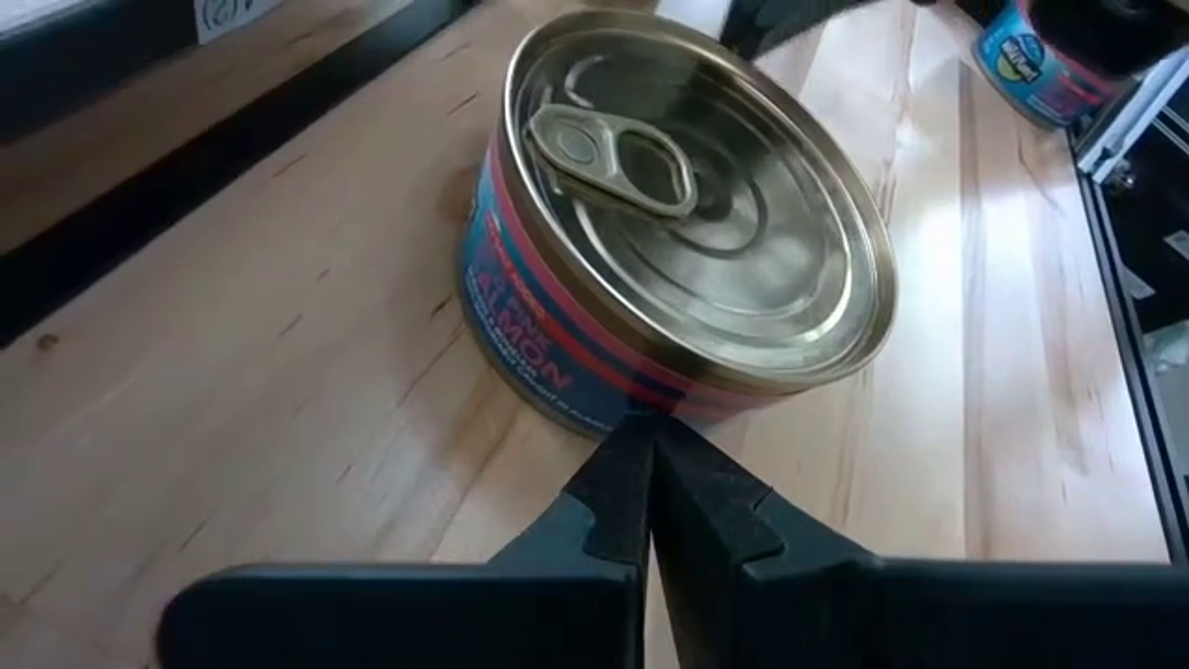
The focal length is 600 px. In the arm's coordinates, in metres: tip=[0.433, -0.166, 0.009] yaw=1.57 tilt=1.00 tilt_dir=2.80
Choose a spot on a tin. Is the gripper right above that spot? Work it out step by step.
Tin: pixel (679, 268)
Spot straight below the gripper: (653, 444)
Error right in the image ≈ -0.006 m (measured in the arm's xy plane; from this camera angle, the point appears right of the landing spot)
Error up in the image ≈ 0.024 m
Image right, in the arm's axes = (cos(yaw), sin(yaw)) = (cos(1.57), sin(1.57)) = (0.001, 1.000)
Image up, in the arm's axes = (-sin(yaw), cos(yaw)) = (-1.000, 0.001)
Move = error right × image right + error up × image up = -0.006 × (0.001, 1.000) + 0.024 × (-1.000, 0.001) = (-0.024, -0.006) m
New position = tip + move = (0.433, -0.166) + (-0.024, -0.006) = (0.409, -0.172) m
Length of the move = √((-0.024)² + (-0.006)²) = 0.025 m
Lined up (within 0.02 m)? 0.025 ≥ 0.02, so no
